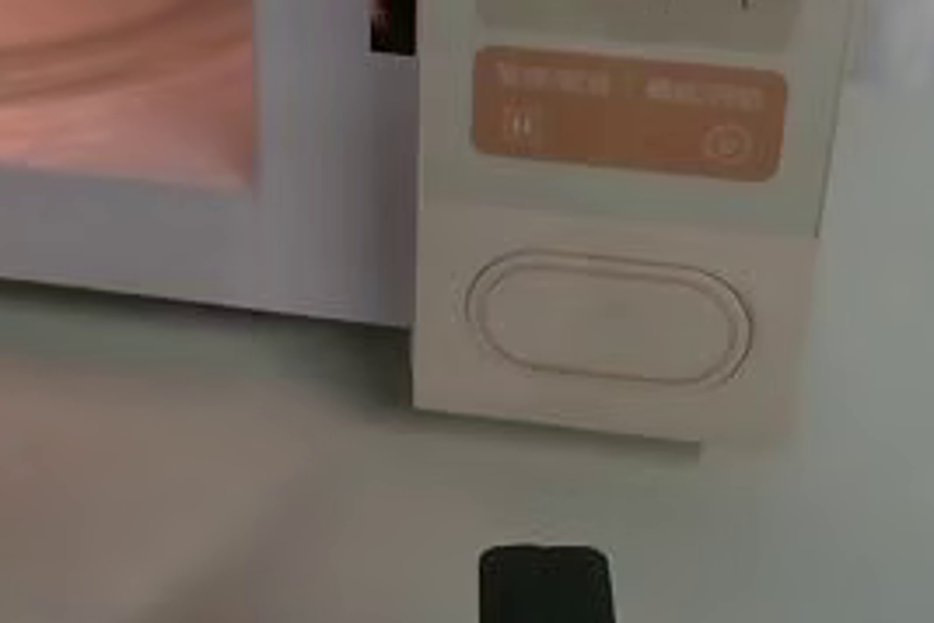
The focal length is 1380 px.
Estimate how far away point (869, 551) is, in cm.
28.3
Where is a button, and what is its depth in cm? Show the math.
Pixel: (606, 320)
Endpoints: (466, 304), (752, 331)
Apparent span = sqrt((752 - 466)^2 + (331 - 304)^2) = 287 px
Real span ≈ 5.8 cm
Depth = focal length * real span / apparent span = 1380 * 5.8 / 287 = 27.9 cm
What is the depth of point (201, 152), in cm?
32.8
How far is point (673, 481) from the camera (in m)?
0.30
